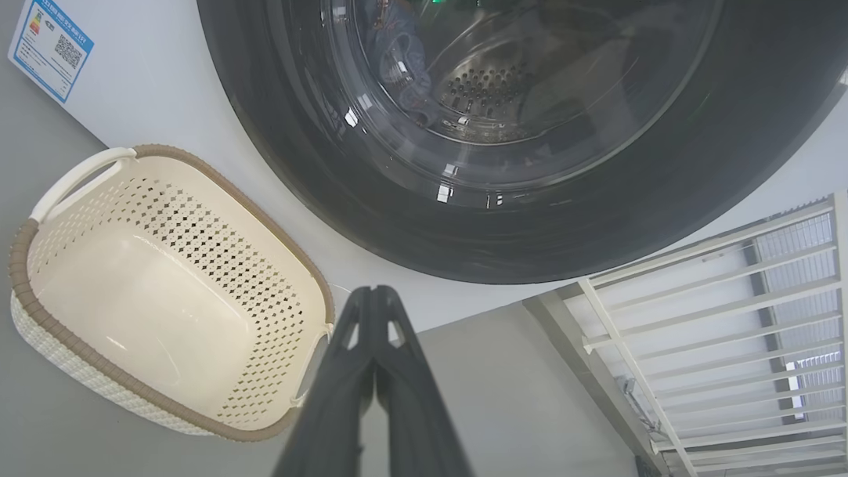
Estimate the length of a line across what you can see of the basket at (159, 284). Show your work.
Physical size: about 28.5 cm
Opposite edges: (40, 201), (300, 383)
Size in pixels = sqrt((300 - 40)^2 + (383 - 201)^2) = 317 px
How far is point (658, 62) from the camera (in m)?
0.279
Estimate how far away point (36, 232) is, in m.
0.263
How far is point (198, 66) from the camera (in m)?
0.352
